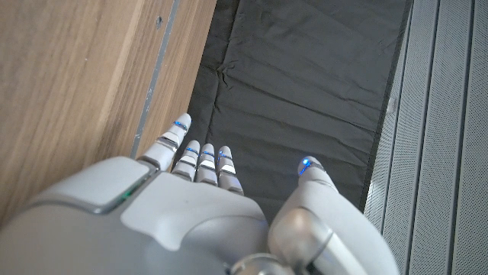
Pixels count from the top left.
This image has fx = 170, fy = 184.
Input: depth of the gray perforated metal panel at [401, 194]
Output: 128.3 centimetres
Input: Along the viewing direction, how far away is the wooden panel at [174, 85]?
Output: 34.6 centimetres
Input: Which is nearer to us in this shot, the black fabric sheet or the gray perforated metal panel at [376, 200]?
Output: the black fabric sheet
